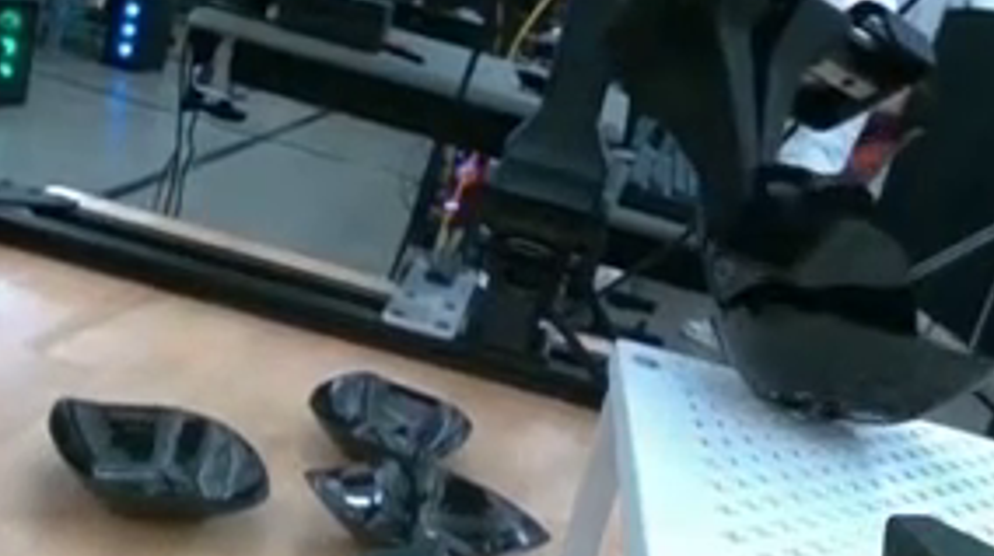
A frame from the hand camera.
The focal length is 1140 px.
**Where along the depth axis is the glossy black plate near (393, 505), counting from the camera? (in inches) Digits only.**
19.6

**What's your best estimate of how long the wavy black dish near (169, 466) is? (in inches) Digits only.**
3.2

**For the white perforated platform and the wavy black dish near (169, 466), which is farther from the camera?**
wavy black dish

